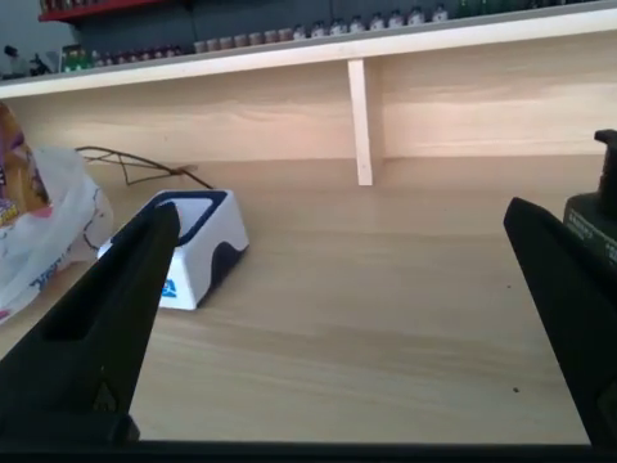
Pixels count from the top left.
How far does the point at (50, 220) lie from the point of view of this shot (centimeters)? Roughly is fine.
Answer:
~42 centimeters
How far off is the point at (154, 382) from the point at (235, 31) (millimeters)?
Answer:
~2022 millimeters
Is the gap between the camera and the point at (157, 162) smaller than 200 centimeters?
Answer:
Yes
